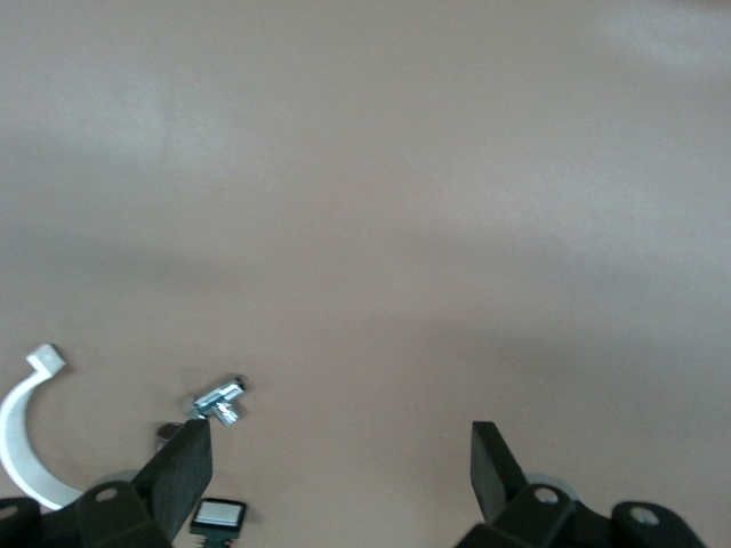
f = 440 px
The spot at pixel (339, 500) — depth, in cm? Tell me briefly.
It's roughly 47 cm from the lens.
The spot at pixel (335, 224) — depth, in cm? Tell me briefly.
It's roughly 41 cm from the lens.
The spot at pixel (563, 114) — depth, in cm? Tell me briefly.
It's roughly 40 cm from the lens.
